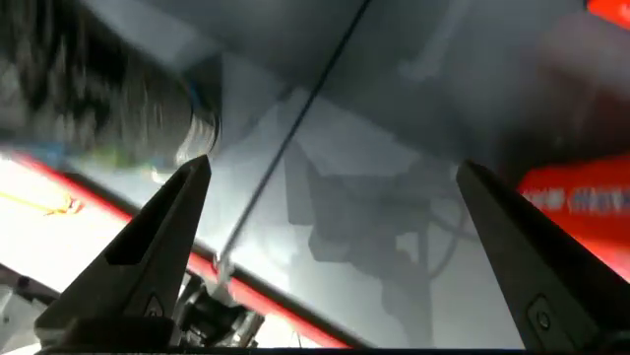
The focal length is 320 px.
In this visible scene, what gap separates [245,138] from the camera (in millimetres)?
224

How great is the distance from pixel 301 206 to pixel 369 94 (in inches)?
3.52

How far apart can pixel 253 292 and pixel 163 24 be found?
0.660 feet

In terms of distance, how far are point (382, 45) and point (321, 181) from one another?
4.09 inches

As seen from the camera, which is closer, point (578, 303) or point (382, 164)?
point (578, 303)

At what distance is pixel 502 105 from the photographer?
21.7 centimetres

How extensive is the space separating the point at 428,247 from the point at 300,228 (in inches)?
3.29

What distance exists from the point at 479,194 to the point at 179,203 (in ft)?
0.312

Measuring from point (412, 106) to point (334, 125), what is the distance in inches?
2.16

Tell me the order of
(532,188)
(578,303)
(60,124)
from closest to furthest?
(578,303)
(60,124)
(532,188)

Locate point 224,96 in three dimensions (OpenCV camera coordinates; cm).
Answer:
(-6.3, -5.6, 22.9)

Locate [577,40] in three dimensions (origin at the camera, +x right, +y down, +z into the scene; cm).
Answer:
(17.7, -9.0, 21.8)

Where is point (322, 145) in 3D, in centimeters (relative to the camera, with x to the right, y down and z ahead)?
(0.6, -2.0, 22.1)

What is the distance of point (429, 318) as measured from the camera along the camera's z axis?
20.4 cm

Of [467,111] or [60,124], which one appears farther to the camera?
[467,111]

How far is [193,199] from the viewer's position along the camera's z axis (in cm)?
10.7

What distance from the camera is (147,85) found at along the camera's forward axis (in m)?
0.142

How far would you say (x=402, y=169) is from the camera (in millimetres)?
216

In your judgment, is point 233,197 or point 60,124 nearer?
point 60,124

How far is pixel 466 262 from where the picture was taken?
0.678ft

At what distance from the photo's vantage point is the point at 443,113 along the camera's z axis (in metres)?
0.219

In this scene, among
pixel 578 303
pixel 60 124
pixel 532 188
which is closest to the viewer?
pixel 578 303

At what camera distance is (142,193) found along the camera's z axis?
0.224 metres
